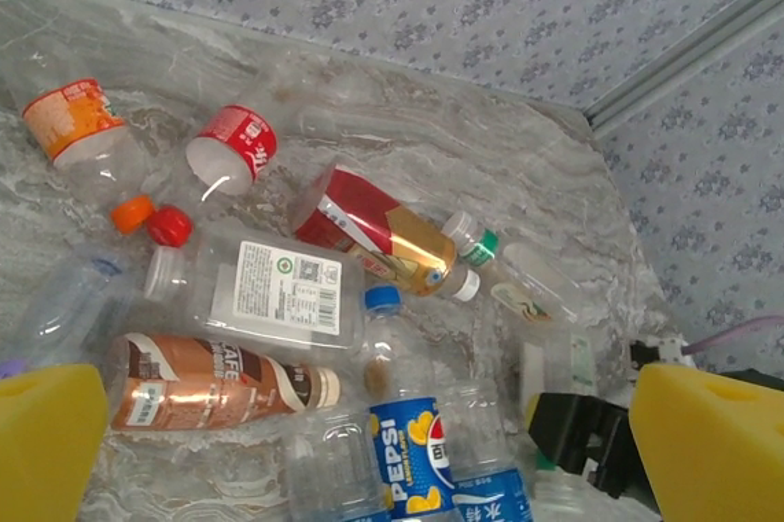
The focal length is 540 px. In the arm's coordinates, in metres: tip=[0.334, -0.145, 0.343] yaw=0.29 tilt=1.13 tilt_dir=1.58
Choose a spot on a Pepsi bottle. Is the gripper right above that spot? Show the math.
Pepsi bottle: at (405, 447)
Spot straight below the gripper: (101, 517)
Gap right in the image ≈ 0.188 m
Gap up in the image ≈ 0.048 m
Image right, in the arm's axes = (cos(yaw), sin(yaw)) = (cos(0.29), sin(0.29)) = (0.958, 0.286)
Image up, in the arm's axes = (-sin(yaw), cos(yaw)) = (-0.286, 0.958)
Move = gap right * image right + gap up * image up = 0.188 * (0.958, 0.286) + 0.048 * (-0.286, 0.958) = (0.166, 0.100) m
Target = tip + move = (0.334, -0.145) + (0.166, 0.100) = (0.500, -0.045) m
Length of the move = sqrt(0.166^2 + 0.100^2) = 0.194 m
Lined up (within 0.02 m)? 0.194 >= 0.02, so no
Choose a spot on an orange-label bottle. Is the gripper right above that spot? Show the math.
Orange-label bottle: at (74, 125)
Spot straight below the gripper: (101, 517)
Gap right in the image ≈ -0.088 m
Gap up in the image ≈ 0.234 m
Image right, in the arm's axes = (cos(yaw), sin(yaw)) = (cos(0.29), sin(0.29)) = (0.958, 0.286)
Image up, in the arm's axes = (-sin(yaw), cos(yaw)) = (-0.286, 0.958)
Move = gap right * image right + gap up * image up = -0.088 * (0.958, 0.286) + 0.234 * (-0.286, 0.958) = (-0.151, 0.199) m
Target = tip + move = (0.334, -0.145) + (-0.151, 0.199) = (0.183, 0.054) m
Length of the move = sqrt((-0.151)^2 + 0.199^2) = 0.250 m
Lined up (within 0.02 m)? 0.250 >= 0.02, so no
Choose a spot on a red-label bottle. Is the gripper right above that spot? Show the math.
Red-label bottle: at (232, 142)
Spot straight below the gripper: (101, 517)
Gap right in the image ≈ 0.023 m
Gap up in the image ≈ 0.255 m
Image right, in the arm's axes = (cos(yaw), sin(yaw)) = (cos(0.29), sin(0.29)) = (0.958, 0.286)
Image up, in the arm's axes = (-sin(yaw), cos(yaw)) = (-0.286, 0.958)
Move = gap right * image right + gap up * image up = 0.023 * (0.958, 0.286) + 0.255 * (-0.286, 0.958) = (-0.051, 0.251) m
Target = tip + move = (0.334, -0.145) + (-0.051, 0.251) = (0.283, 0.106) m
Length of the move = sqrt((-0.051)^2 + 0.251^2) = 0.256 m
Lined up (within 0.02 m)? 0.256 >= 0.02, so no
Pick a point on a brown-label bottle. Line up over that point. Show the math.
Brown-label bottle: at (209, 381)
Spot straight below the gripper: (101, 517)
Gap right in the image ≈ 0.036 m
Gap up in the image ≈ 0.073 m
Image right, in the arm's axes = (cos(yaw), sin(yaw)) = (cos(0.29), sin(0.29)) = (0.958, 0.286)
Image up, in the arm's axes = (-sin(yaw), cos(yaw)) = (-0.286, 0.958)
Move = gap right * image right + gap up * image up = 0.036 * (0.958, 0.286) + 0.073 * (-0.286, 0.958) = (0.014, 0.080) m
Target = tip + move = (0.334, -0.145) + (0.014, 0.080) = (0.348, -0.065) m
Length of the move = sqrt(0.014^2 + 0.080^2) = 0.081 m
Lined up to begin with (within 0.02 m)? 0.081 >= 0.02, so no
